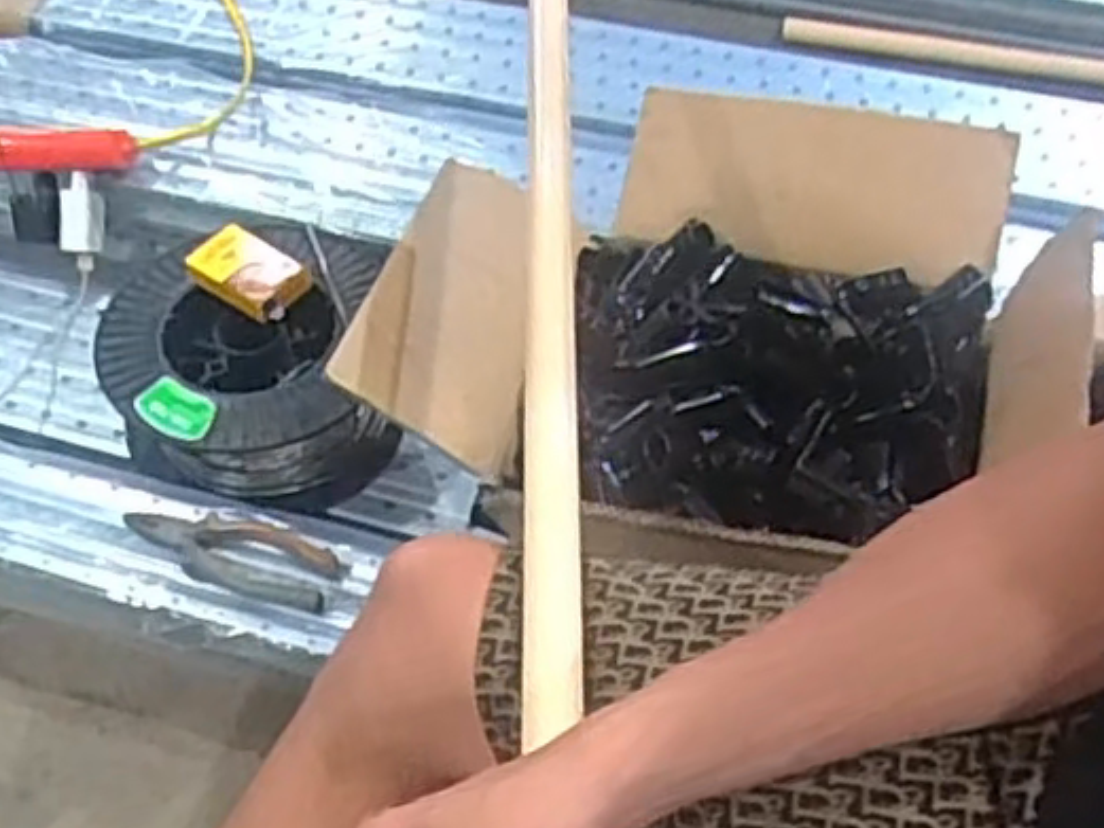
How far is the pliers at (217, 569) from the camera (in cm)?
94.4
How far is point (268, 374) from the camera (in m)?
1.023
